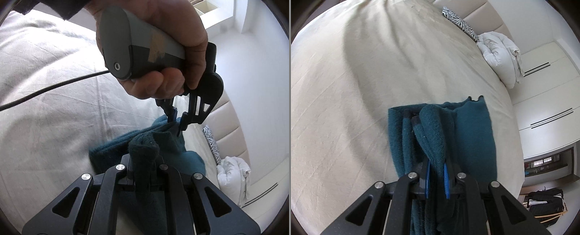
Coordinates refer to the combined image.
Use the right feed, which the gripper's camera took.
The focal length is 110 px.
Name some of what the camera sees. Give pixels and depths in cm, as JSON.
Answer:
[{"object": "cream bed sheet", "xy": [363, 90], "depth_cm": 12.1}]

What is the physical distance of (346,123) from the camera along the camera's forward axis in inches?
3.86

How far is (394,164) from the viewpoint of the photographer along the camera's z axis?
0.12m

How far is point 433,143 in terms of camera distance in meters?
0.11

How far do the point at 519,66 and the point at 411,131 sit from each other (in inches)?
55.17

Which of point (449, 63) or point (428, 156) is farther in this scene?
point (449, 63)

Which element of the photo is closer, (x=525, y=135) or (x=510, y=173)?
(x=510, y=173)

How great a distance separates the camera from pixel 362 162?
9.9 cm

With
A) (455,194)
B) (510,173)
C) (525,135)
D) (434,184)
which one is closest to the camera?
(455,194)

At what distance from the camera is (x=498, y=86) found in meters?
0.78

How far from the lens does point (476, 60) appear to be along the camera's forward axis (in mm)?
617

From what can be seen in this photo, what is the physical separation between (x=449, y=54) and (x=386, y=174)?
1.333ft

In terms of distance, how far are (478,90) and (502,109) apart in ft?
1.15

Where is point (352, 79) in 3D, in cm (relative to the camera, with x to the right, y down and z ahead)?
(-11.2, -6.2, 11.1)

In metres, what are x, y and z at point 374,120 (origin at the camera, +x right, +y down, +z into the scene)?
(-0.074, -0.005, 0.124)

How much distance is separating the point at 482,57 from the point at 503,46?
28.9 cm

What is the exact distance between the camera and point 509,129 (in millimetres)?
621

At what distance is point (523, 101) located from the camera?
1.48 meters
